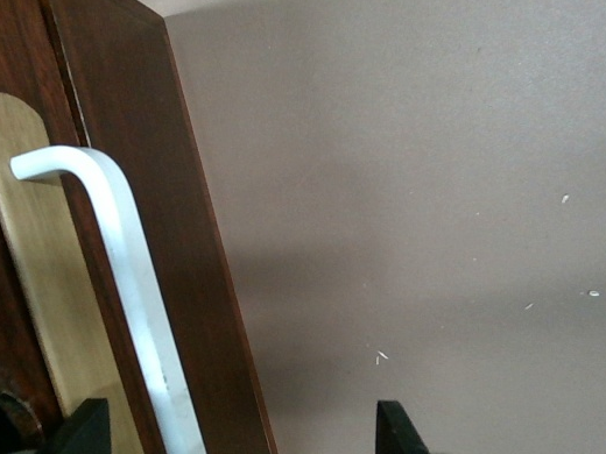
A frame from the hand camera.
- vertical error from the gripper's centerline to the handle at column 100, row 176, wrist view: up: 3.5 in
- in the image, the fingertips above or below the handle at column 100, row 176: below
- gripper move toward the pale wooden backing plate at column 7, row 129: left: 2.9 in, up: 4.1 in and back: 0.6 in
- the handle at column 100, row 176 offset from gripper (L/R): left: 1.6 in
